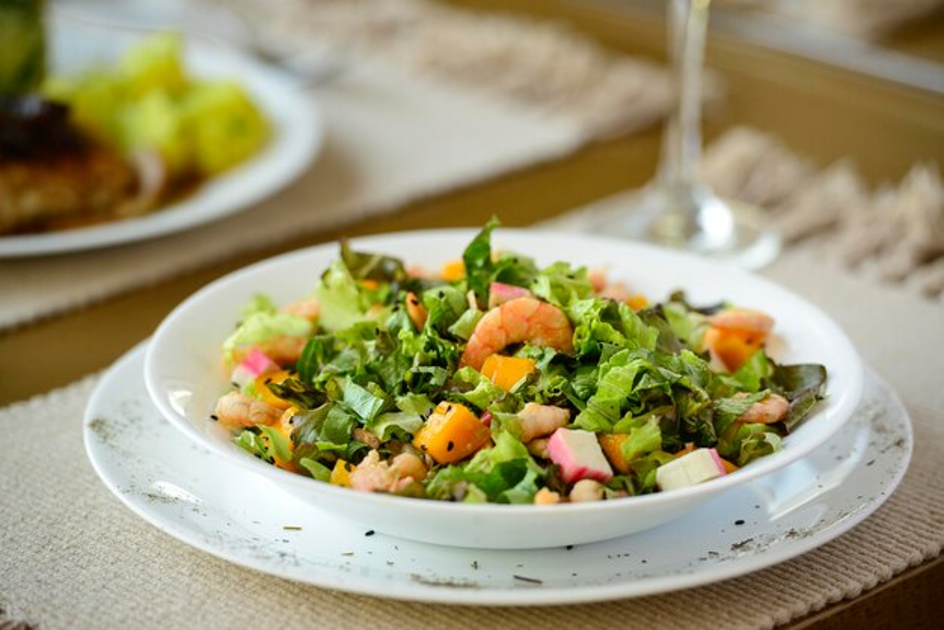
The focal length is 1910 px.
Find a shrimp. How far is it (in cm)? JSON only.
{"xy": [517, 329], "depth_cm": 61.9}
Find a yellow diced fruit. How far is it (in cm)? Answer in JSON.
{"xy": [451, 433], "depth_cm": 58.2}
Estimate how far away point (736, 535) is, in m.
0.583
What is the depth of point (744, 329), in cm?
65.8
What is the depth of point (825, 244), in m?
0.856
